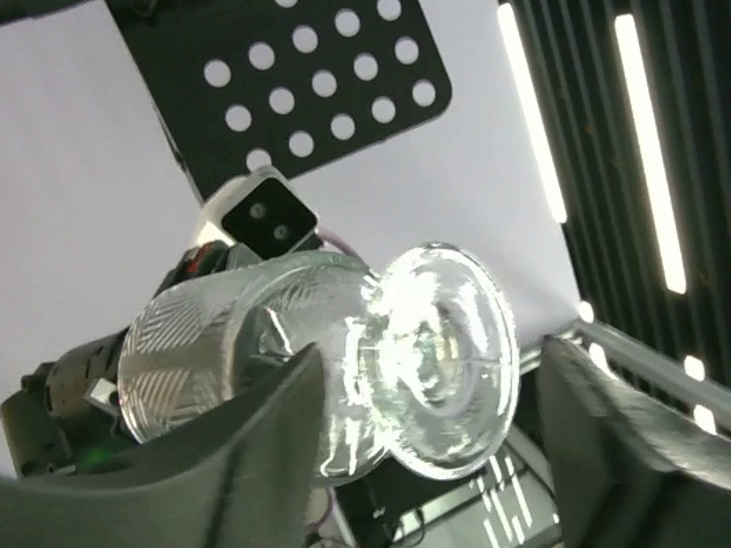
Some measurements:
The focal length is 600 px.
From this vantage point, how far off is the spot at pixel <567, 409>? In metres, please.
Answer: 0.112 metres
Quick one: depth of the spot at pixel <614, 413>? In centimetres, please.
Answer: 9.1 centimetres
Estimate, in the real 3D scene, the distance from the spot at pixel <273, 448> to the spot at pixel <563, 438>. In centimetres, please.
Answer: 5.7 centimetres
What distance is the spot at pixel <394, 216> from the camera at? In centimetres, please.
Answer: 89.2 centimetres
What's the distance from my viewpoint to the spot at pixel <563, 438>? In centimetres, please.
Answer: 11.6 centimetres
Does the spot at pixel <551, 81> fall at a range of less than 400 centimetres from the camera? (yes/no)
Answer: Yes
